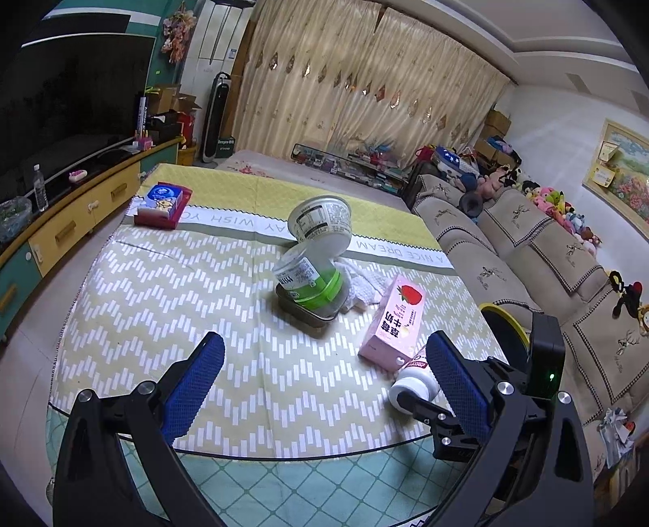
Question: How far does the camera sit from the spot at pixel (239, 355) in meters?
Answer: 0.22

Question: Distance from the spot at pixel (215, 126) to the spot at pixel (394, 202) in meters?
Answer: 1.98

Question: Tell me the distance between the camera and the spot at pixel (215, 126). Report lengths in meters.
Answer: 2.02

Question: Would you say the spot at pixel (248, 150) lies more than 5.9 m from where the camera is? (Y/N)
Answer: N

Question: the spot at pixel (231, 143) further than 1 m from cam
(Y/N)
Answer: Y

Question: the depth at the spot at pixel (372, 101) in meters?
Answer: 2.40

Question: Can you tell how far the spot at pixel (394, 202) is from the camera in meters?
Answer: 2.43

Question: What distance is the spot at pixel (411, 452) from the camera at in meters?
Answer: 0.19

